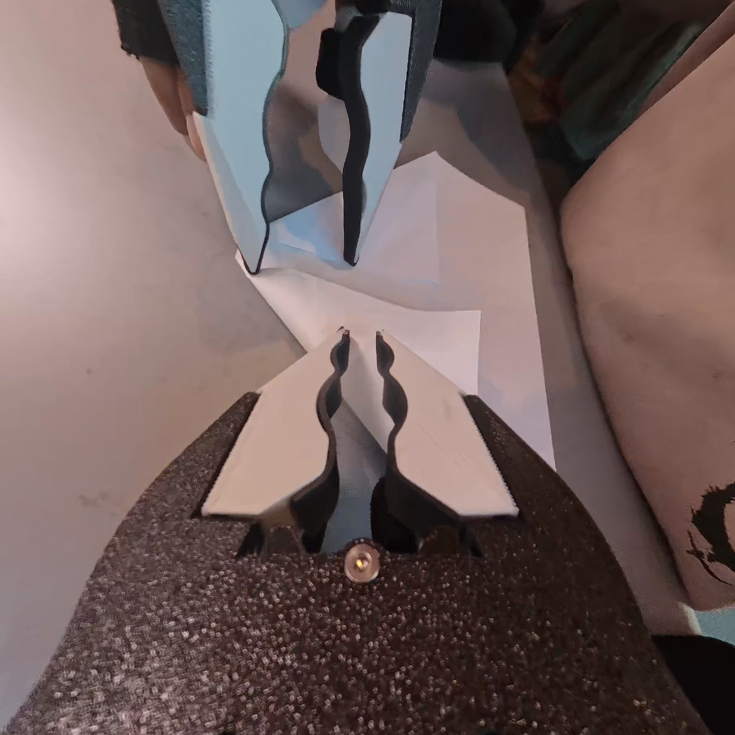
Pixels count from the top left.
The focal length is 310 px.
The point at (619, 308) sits 23.6 centimetres from the camera.
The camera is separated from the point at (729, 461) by 18.7 centimetres.
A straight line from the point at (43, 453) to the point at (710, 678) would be 36.6 centimetres long.
